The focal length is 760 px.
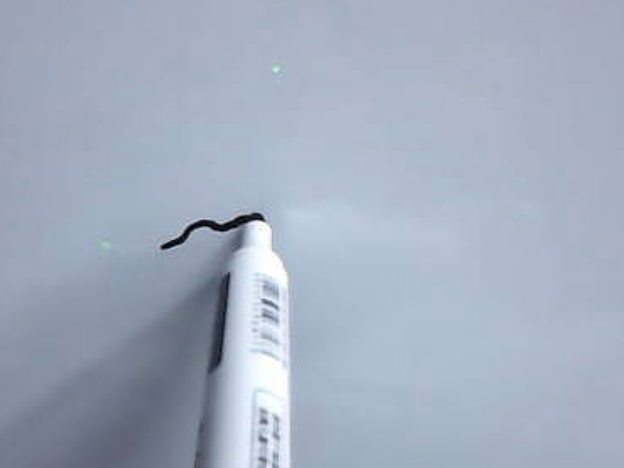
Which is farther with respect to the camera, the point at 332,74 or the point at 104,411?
the point at 104,411

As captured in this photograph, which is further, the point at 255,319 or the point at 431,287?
the point at 431,287

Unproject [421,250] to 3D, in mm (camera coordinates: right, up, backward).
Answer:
(25, -4, -172)

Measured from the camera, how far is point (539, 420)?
0.569ft

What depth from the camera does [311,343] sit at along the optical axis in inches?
7.32

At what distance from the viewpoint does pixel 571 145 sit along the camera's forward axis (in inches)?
6.27

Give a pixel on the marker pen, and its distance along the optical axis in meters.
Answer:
[240, 442], 0.110 meters

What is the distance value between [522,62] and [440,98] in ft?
0.058

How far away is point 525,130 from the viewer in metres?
0.161

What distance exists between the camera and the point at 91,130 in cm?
18.9

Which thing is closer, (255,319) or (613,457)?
(255,319)

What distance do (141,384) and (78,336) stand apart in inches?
0.84

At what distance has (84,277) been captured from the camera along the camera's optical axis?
0.199 m

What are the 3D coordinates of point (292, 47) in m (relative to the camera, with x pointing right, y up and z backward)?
(-0.004, 0.041, -0.170)

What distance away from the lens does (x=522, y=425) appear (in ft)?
0.574

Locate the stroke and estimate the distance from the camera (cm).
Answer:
[205, 223], 18.6 cm

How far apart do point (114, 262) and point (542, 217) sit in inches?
4.16

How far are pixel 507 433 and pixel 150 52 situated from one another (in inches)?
4.79

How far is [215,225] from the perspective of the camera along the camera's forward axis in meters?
0.185
